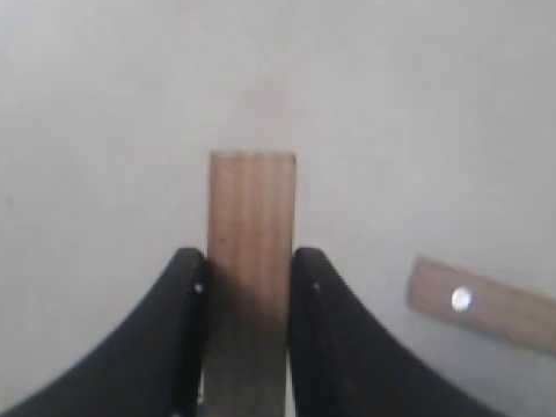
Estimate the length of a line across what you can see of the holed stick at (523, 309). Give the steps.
Physical size ≈ 2.0 cm
Endpoints: (512, 344), (529, 291)
Size in the image = √((529 - 512)² + (344 - 291)²) = 56 px
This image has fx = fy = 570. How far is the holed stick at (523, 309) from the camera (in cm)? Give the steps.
Depth = focal length · physical size / size in the image = 570 · 2.0 / 56 = 20.4 cm
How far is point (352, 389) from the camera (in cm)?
6.7
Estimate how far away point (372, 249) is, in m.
0.216
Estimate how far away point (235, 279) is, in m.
0.101
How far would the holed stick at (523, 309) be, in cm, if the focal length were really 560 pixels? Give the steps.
Depth = focal length · physical size / size in the image = 560 · 2.0 / 56 = 20.0 cm
